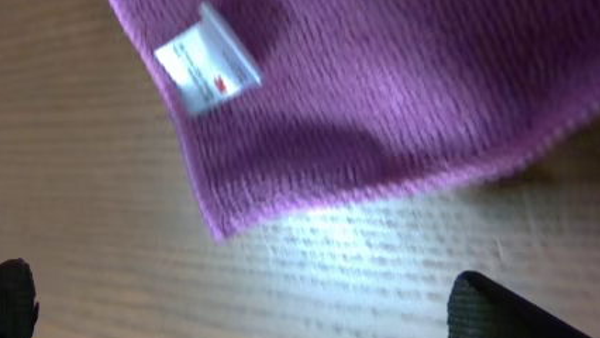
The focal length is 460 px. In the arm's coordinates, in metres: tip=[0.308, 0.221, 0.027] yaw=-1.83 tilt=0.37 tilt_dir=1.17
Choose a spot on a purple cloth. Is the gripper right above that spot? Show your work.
Purple cloth: at (455, 14)
Going straight down, the gripper lands at: (288, 216)
Error right in the picture ~ 0.034 m
Error up in the picture ~ 0.057 m
Picture right, in the arm's axes = (cos(yaw), sin(yaw)) = (cos(-1.83), sin(-1.83)) = (-0.256, -0.967)
Picture up, in the arm's axes = (-sin(yaw), cos(yaw)) = (0.967, -0.256)
Move = error right * picture right + error up * picture up = 0.034 * (-0.256, -0.967) + 0.057 * (0.967, -0.256) = (0.046, -0.047) m
Goal = tip + move = (0.308, 0.221) + (0.046, -0.047) = (0.354, 0.174) m
Distance to move = sqrt(0.046**2 + (-0.047)**2) = 0.066 m
Lined up (within 0.02 m)? 0.066 >= 0.02, so no
